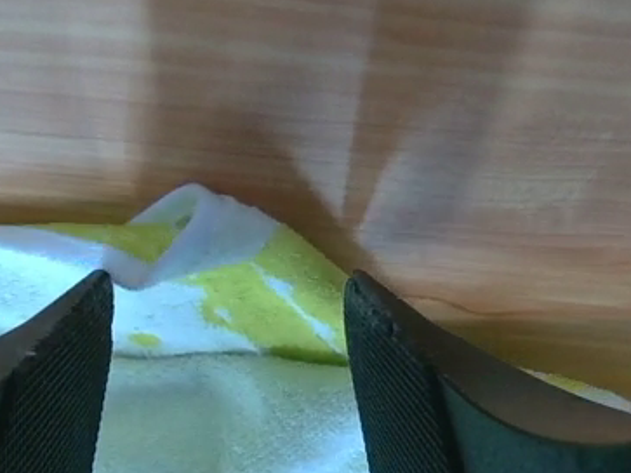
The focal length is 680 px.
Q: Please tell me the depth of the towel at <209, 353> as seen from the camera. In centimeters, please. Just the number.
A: 18.2
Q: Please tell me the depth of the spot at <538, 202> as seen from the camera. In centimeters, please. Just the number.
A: 14.4
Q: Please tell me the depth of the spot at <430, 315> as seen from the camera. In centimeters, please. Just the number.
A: 18.0
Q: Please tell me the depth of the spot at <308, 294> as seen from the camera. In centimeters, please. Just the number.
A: 15.7
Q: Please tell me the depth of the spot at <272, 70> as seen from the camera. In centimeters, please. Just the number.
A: 11.9
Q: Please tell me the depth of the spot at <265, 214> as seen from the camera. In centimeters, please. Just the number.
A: 14.7
